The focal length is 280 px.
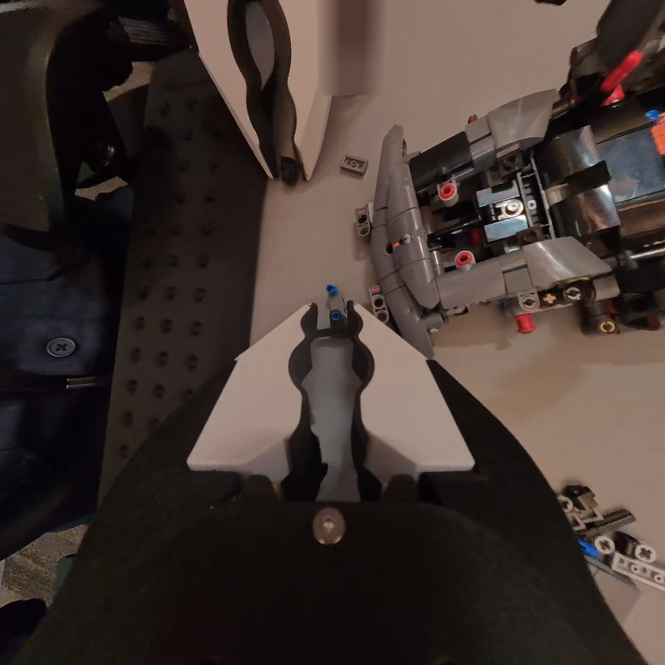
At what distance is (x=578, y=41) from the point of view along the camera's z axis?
5.75 inches

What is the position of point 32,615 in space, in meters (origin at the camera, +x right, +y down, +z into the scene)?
(-0.221, 0.208, 0.205)

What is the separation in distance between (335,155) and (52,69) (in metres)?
0.132

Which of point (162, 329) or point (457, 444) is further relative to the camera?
point (162, 329)

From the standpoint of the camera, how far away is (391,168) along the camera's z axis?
0.443ft

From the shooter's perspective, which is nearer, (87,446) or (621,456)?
(621,456)

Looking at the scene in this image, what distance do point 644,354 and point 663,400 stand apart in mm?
22

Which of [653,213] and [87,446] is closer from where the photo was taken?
[653,213]

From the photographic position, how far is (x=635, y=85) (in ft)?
0.385

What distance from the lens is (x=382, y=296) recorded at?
0.478 feet

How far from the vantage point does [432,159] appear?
0.398 feet

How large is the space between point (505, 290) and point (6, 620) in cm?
38.2

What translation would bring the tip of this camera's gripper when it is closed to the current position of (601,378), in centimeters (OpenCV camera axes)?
(12.9, 3.7, -1.8)

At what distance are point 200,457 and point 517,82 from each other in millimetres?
230

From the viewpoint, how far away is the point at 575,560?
49 millimetres

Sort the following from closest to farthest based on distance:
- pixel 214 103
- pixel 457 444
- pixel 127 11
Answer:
pixel 457 444, pixel 214 103, pixel 127 11

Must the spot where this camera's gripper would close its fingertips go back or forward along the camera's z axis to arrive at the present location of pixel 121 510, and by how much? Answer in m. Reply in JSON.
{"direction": "back", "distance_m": 0.098}

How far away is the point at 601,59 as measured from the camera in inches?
4.30

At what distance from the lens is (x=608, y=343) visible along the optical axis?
0.134 metres

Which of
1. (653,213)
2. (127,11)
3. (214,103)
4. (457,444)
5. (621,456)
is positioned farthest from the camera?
(127,11)

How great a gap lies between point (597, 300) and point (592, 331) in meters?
0.016

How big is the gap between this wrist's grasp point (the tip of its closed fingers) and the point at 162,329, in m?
0.117

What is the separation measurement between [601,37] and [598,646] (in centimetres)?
18.5

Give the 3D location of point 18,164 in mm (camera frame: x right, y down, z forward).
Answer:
(-151, -81, 134)

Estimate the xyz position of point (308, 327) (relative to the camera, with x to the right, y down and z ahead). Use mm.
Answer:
(-10, -2, 120)

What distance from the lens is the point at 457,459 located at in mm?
65

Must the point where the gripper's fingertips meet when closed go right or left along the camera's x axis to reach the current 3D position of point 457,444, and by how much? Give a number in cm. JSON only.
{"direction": "right", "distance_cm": 3.0}
